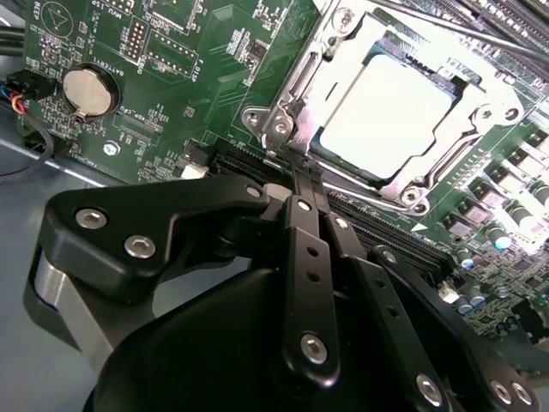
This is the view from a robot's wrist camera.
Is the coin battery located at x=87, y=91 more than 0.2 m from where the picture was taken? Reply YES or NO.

NO

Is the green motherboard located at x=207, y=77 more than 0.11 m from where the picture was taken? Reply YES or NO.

YES

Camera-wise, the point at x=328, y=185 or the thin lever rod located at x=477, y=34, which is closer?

The thin lever rod located at x=477, y=34

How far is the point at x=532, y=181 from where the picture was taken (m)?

0.159 m

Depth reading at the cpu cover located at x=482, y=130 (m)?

0.141 m

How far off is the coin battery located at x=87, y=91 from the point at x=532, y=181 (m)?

0.205 m

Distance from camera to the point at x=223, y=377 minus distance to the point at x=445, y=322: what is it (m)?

-0.037 m

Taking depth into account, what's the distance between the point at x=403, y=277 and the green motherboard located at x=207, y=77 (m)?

0.108 m

